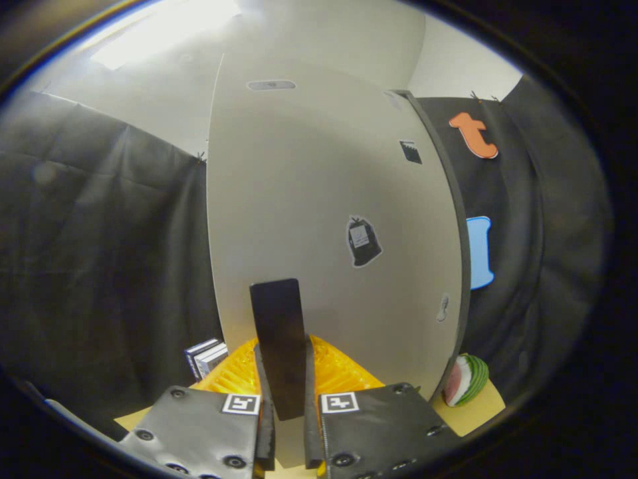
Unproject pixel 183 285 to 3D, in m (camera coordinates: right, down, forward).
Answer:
(-0.603, 0.233, 0.824)

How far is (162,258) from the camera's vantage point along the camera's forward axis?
2.479 feet

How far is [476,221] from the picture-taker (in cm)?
61.0

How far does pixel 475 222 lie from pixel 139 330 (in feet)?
4.284

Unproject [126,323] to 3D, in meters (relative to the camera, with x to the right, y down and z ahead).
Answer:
(-0.684, 0.348, 0.496)

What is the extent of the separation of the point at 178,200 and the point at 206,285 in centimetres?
50.9

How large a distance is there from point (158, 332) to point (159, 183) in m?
0.764

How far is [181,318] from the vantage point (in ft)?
2.498

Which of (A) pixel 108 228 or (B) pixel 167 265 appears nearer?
(A) pixel 108 228

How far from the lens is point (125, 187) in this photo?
0.576 m

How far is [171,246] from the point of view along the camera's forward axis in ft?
2.673

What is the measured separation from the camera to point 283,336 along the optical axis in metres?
0.121

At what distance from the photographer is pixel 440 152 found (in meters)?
0.259

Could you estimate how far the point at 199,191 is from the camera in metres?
1.037

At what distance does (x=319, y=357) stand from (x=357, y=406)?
0.179 ft

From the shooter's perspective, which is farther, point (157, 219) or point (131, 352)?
point (157, 219)

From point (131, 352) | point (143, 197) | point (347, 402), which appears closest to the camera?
point (347, 402)

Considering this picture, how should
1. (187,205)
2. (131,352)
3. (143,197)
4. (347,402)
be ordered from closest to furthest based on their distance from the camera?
(347,402)
(131,352)
(143,197)
(187,205)

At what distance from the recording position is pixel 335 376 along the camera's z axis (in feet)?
0.288

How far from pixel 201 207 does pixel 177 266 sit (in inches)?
15.57

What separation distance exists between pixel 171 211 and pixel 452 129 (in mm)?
1298

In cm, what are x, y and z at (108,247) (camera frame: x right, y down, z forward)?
(-72.5, 2.3, 49.3)

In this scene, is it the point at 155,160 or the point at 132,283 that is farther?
the point at 155,160
